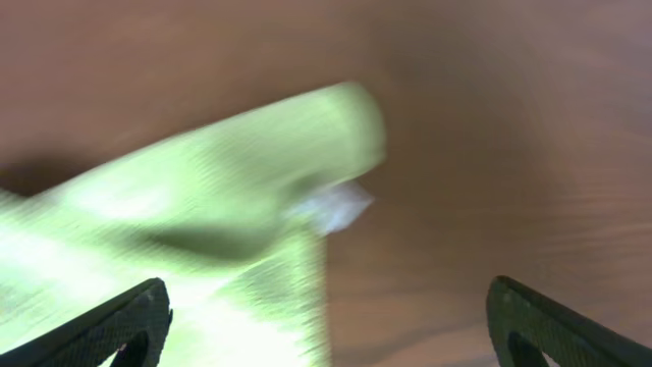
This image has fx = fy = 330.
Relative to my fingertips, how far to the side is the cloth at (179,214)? 7.4 centimeters left, roughly.
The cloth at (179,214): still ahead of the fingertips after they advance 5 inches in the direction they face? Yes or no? no
